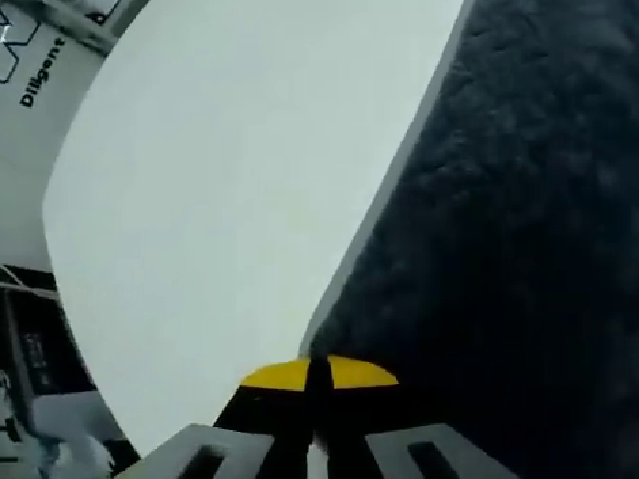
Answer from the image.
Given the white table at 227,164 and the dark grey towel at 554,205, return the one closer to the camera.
The dark grey towel is nearer.
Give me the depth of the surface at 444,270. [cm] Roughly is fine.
11 cm from the camera.
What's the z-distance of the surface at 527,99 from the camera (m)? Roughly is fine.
I'd say 0.10 m.
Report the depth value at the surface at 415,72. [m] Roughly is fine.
I'd say 0.13 m.
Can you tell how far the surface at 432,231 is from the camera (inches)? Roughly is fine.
The depth is 5 in.
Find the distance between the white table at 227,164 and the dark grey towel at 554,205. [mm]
That's roughly 183 mm.
